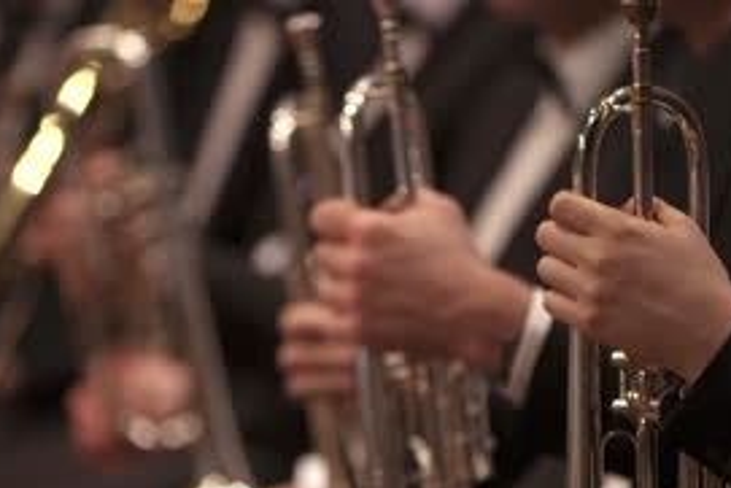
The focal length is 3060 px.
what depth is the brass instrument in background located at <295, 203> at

2.1 meters

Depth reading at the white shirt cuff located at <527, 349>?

1.9 meters

